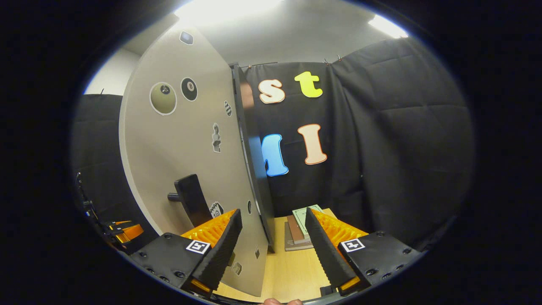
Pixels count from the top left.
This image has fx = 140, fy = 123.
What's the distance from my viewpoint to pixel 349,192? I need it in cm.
83.6cm
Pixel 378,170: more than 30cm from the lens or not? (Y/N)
Y
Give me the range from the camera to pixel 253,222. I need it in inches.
14.7in
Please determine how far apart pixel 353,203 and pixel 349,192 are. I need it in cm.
10.9cm
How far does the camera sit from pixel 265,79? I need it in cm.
84.4cm
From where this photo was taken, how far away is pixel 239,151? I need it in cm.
36.9cm
